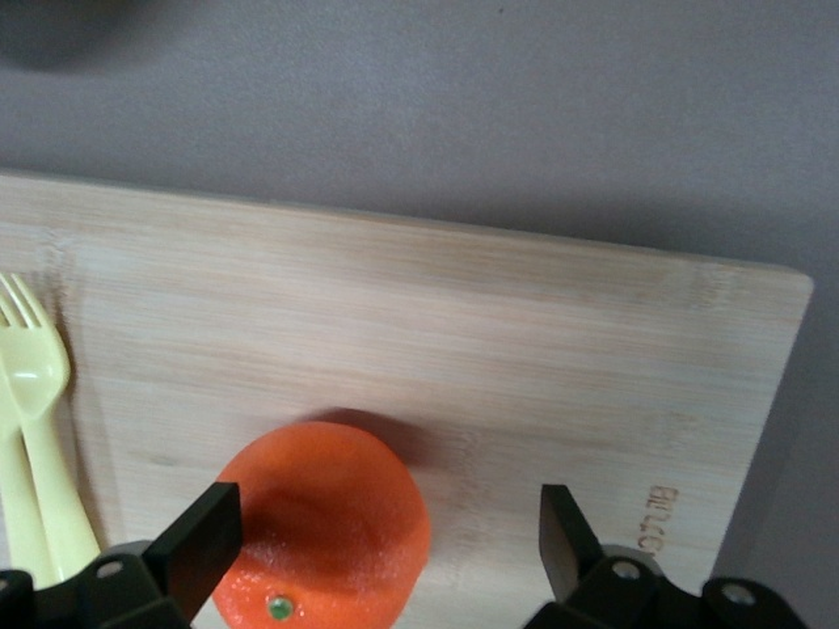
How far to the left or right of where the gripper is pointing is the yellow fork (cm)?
13.9 centimetres left
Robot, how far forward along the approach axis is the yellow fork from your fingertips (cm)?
3.1 centimetres
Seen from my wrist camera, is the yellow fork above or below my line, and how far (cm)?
3.1 centimetres up
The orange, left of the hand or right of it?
left
